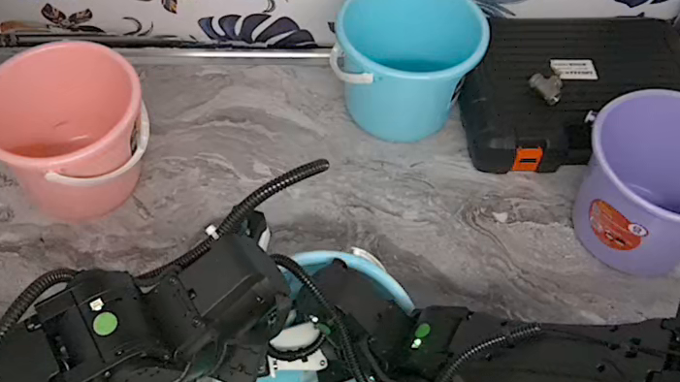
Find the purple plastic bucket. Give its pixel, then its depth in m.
(665, 172), 0.882 m
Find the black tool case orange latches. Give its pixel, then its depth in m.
(529, 101), 1.082 m
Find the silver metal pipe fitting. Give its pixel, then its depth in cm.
(550, 87), 107.7 cm
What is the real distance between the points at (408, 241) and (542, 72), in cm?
33.7
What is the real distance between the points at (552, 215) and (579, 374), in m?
0.563
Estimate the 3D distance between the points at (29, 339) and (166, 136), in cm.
68.8
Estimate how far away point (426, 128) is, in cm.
111.0
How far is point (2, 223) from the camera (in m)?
1.035
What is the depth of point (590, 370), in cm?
51.1
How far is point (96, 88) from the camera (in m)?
0.996
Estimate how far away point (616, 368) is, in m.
0.498
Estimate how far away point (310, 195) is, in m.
1.067
